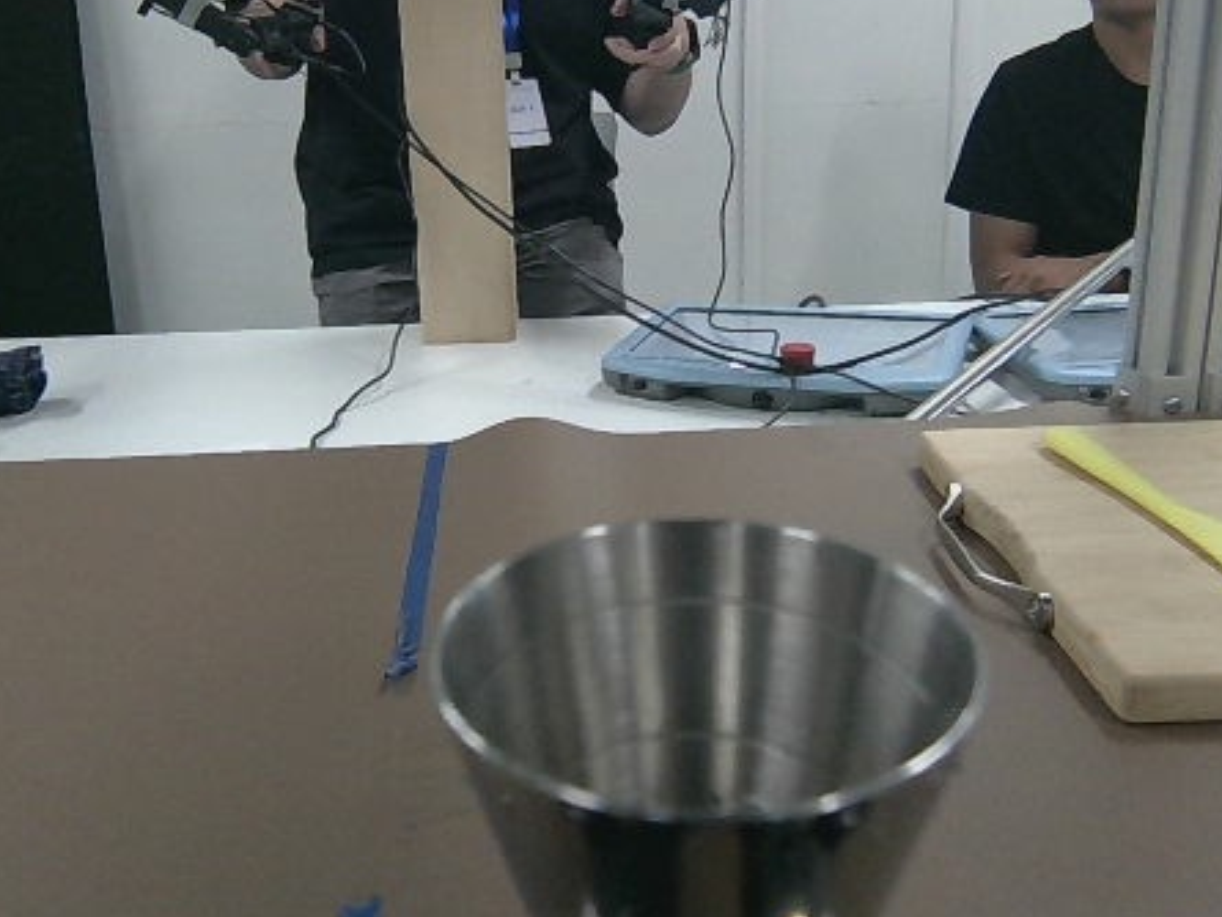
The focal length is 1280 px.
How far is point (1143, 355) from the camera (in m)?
0.657
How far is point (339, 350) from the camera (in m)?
1.265
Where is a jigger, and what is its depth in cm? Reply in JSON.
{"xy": [707, 715], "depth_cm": 17.5}
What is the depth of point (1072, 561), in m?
0.473
